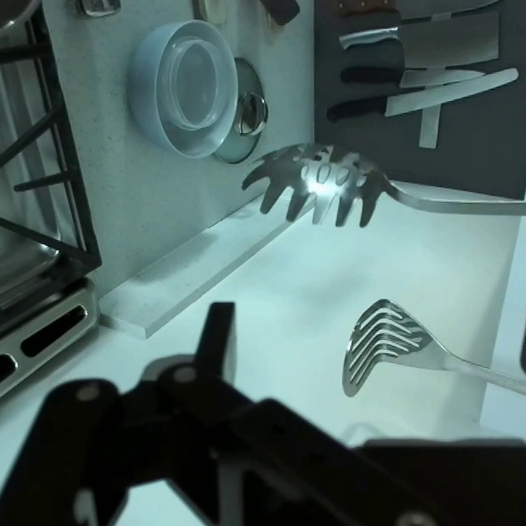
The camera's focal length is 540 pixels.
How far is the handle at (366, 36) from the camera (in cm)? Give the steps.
Physical span ≈ 11.4 cm
Opposite edges: (340, 42), (397, 31)
Apparent span = √((397 − 340)² + (42 − 31)²) = 58 px
Distance = focal length × physical span / apparent span = 540 × 11.4 / 58 = 106.1 cm
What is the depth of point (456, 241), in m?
0.923
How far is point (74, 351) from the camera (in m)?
0.648
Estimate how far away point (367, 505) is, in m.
0.072
